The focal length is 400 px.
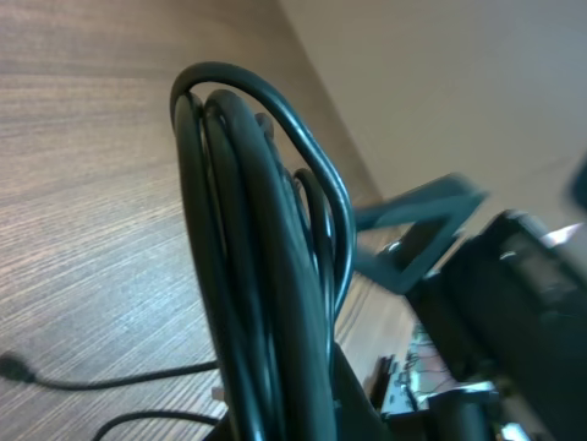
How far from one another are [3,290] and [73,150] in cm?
13.1

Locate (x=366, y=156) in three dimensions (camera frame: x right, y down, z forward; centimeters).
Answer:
(17.3, -15.2, 93.5)

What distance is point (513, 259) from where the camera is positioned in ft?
0.554

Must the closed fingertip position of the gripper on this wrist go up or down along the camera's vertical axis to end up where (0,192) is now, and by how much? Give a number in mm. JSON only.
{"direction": "up", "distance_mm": 53}

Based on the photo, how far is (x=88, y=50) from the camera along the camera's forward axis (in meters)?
0.389

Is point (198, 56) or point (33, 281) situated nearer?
point (33, 281)

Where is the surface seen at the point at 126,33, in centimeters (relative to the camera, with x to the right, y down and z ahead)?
(-18.5, -20.7, 44.3)

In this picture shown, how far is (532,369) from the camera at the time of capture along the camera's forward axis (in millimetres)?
150

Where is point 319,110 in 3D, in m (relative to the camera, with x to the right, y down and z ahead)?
(0.057, -0.232, 0.843)

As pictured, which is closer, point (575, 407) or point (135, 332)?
point (575, 407)

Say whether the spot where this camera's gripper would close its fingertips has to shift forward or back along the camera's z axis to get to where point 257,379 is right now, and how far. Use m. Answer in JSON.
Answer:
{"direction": "back", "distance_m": 0.039}

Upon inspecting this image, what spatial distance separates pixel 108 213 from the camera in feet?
1.105

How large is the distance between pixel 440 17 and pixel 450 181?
0.769 meters

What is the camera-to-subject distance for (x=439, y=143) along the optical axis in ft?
2.834

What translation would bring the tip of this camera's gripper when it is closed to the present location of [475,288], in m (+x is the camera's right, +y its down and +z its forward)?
(0.081, -0.003, 0.083)

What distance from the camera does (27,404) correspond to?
0.240 metres

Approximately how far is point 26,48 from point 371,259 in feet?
1.125

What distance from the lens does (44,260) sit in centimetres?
28.1

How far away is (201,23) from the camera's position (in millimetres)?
583

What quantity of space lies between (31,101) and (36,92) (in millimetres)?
11

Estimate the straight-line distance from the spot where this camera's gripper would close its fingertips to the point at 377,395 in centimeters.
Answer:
52.8

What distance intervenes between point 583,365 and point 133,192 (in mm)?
347

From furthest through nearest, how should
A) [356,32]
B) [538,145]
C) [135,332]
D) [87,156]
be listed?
1. [356,32]
2. [538,145]
3. [87,156]
4. [135,332]

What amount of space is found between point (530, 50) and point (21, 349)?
0.903 meters

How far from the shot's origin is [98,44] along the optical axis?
1.321 feet

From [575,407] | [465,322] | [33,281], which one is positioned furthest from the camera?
[33,281]

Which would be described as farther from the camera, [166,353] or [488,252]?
[166,353]
